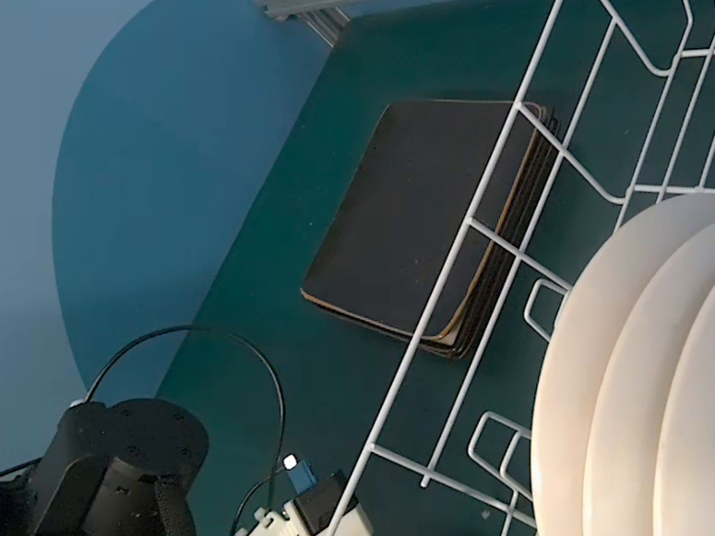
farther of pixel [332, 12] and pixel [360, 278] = pixel [332, 12]
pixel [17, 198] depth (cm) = 76
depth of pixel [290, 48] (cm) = 90
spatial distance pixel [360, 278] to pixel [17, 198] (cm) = 41
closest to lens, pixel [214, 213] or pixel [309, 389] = pixel [309, 389]
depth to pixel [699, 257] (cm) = 20
